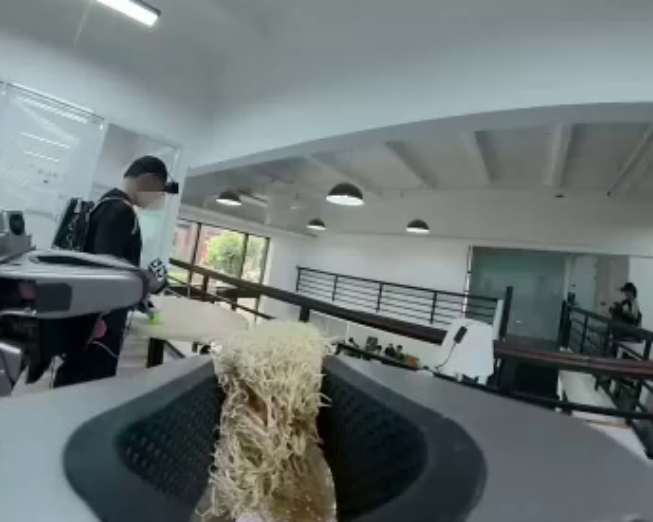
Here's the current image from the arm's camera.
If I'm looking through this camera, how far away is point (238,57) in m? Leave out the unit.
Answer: 2.77
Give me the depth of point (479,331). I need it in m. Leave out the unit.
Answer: 0.97
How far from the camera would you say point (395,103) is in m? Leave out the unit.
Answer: 1.63
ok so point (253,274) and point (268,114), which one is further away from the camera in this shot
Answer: point (253,274)
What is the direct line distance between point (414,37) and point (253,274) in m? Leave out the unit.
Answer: 6.73
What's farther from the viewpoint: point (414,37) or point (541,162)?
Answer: point (541,162)
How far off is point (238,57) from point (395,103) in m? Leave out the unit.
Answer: 2.33
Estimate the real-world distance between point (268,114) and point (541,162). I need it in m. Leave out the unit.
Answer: 4.88
